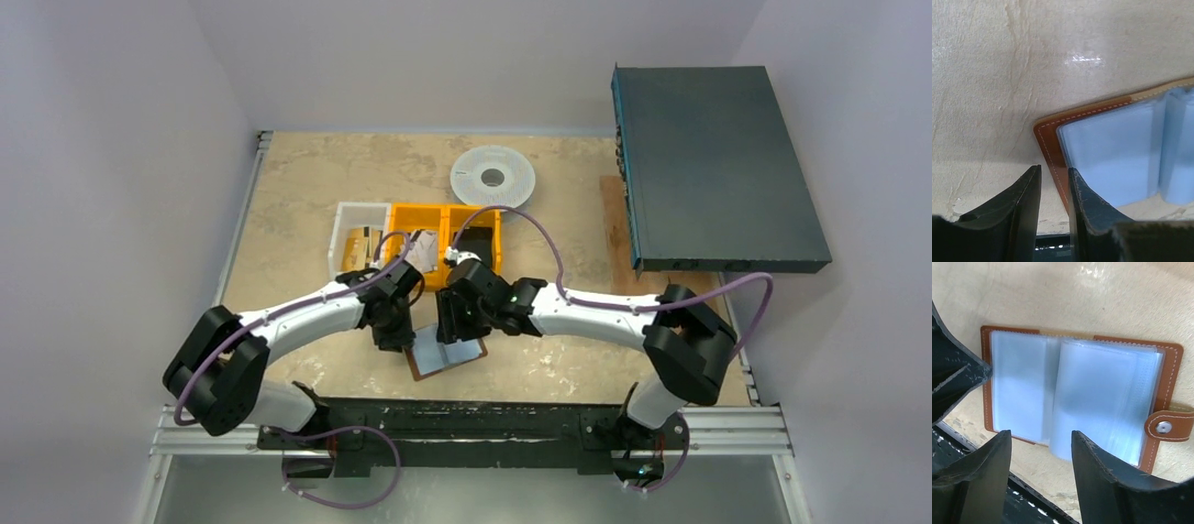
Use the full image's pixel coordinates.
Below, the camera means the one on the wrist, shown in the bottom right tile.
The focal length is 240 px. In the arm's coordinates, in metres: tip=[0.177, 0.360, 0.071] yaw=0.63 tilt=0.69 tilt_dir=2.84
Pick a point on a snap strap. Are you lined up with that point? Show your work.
Snap strap: at (1170, 423)
Where the gripper would land, going straight down: (1067, 413)
Error right in the image ≈ 0.074 m
Error up in the image ≈ 0.003 m
Image right, in the arm's axes = (cos(yaw), sin(yaw)) = (cos(0.63), sin(0.63)) = (0.808, 0.589)
Image up, in the arm's axes = (-sin(yaw), cos(yaw)) = (-0.589, 0.808)
Move = error right × image right + error up × image up = 0.074 × (0.808, 0.589) + 0.003 × (-0.589, 0.808) = (0.058, 0.046) m
Target = tip + move = (0.177, 0.360) + (0.058, 0.046) = (0.235, 0.406) m
Length of the move = √(0.058² + 0.046²) = 0.074 m
Lined up (within 0.02 m)? 0.074 ≥ 0.02, so no
